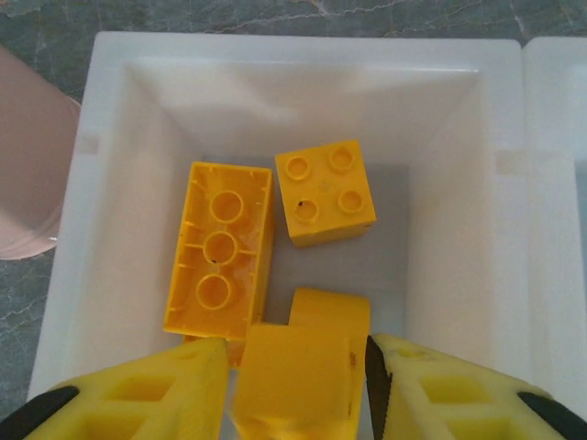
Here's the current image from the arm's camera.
Turn the image a quarter turn counterclockwise. Which of the yellow-orange lego near (343, 313) or the yellow-orange plastic brick near (292, 394) would then be further left?
=> The yellow-orange lego
When handing tools across in bottom-to-top image order, which of the yellow-orange plastic brick near (292, 394) or the yellow lego near (323, 179) passes over first?
=> The yellow-orange plastic brick
Sweeping your gaze down the frame from its upper edge, which would you notice first, the yellow lego near (323, 179) or the yellow-orange lego near (343, 313)?
=> The yellow lego
